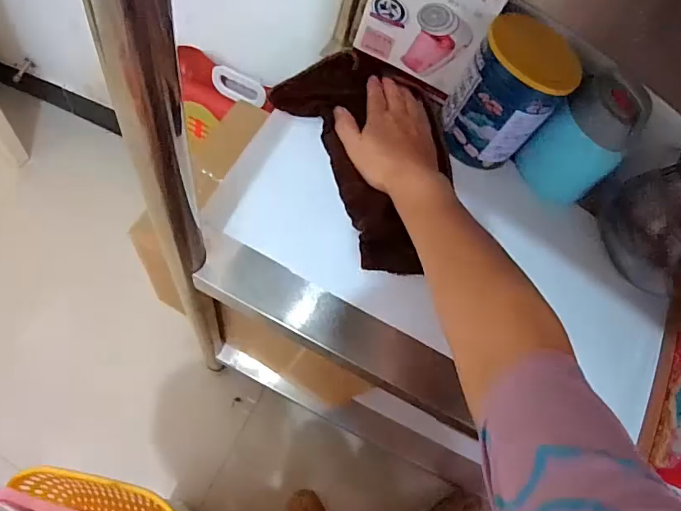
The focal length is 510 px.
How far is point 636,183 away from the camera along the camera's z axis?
0.490 metres

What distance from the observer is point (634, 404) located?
50.2 centimetres

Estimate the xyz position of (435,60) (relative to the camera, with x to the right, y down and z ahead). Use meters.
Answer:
(0.106, -0.219, 0.526)

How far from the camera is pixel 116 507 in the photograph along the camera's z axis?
1.151ft

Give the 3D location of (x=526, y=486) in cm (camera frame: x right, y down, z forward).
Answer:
(10.0, 11.7, 23.1)

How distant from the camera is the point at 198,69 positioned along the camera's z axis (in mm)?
780

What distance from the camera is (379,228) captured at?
492 mm

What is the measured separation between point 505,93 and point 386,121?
13.2cm

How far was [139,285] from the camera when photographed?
3.286ft

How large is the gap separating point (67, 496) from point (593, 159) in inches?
24.59

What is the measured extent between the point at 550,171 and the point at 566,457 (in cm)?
40.8

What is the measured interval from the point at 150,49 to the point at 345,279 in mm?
308

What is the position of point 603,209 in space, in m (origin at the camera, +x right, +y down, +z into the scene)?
(0.309, -0.063, 0.536)

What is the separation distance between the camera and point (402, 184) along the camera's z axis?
1.513ft

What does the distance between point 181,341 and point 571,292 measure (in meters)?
0.728

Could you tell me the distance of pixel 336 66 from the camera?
0.566 metres

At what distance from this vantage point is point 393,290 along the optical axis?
1.567ft
